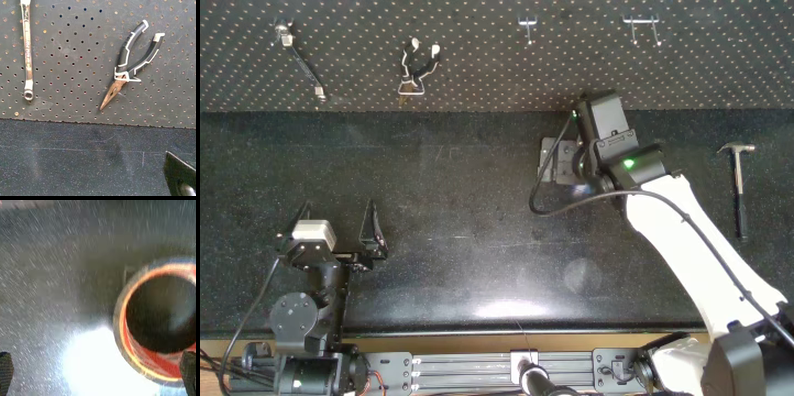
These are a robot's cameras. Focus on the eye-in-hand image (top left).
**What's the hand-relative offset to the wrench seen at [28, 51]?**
Go 0.094 metres left, 0.011 metres up and 0.228 metres forward.

